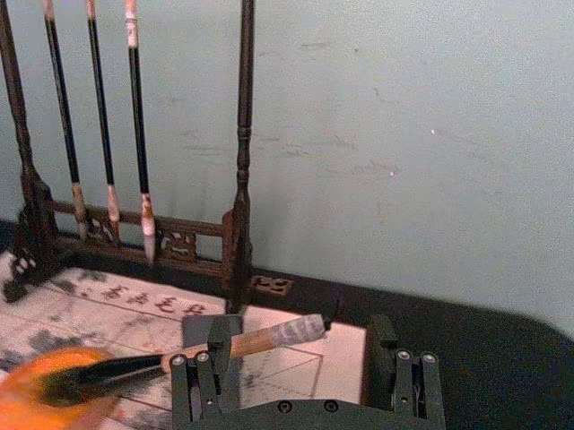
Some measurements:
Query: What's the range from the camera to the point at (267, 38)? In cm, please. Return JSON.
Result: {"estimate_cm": 39}
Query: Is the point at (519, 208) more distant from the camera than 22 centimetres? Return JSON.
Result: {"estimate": true}
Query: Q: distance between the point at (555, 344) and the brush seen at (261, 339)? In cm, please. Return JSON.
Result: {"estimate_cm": 34}
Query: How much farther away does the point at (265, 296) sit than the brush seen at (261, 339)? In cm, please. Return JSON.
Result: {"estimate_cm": 22}
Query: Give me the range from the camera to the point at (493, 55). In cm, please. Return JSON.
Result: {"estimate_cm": 34}
